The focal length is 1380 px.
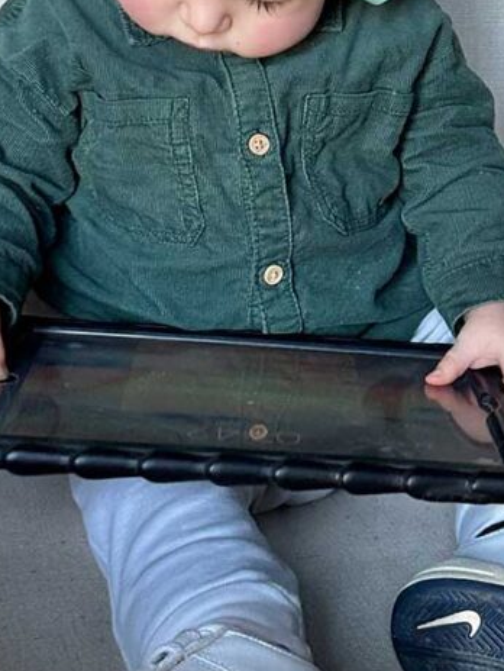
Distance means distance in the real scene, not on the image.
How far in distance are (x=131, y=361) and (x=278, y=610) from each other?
0.14 meters

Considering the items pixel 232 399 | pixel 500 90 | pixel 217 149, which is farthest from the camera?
pixel 500 90

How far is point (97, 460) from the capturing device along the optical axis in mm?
591

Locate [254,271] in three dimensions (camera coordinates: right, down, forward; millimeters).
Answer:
(1, -38, 823)

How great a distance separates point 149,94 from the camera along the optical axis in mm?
789

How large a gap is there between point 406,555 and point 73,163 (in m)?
0.29

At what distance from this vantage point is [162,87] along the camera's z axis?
0.79m

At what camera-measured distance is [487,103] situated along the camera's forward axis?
0.86 meters

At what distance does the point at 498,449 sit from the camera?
64 centimetres

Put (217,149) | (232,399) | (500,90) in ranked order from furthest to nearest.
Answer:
1. (500,90)
2. (217,149)
3. (232,399)

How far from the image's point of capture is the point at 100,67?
781 mm

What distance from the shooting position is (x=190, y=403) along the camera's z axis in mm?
659

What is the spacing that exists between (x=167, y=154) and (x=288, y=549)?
23cm

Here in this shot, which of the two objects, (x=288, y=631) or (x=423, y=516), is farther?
(x=423, y=516)

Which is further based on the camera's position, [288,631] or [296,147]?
[296,147]

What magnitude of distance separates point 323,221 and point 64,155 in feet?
0.52

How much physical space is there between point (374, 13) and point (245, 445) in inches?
12.5

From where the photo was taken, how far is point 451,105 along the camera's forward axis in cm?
84

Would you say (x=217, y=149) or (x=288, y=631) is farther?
(x=217, y=149)

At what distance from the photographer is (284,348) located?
732 mm

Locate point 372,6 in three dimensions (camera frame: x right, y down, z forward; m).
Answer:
(0.07, -0.20, 0.81)

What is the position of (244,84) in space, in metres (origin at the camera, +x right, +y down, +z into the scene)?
(0.00, -0.14, 0.79)

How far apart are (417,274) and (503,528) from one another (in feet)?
0.65
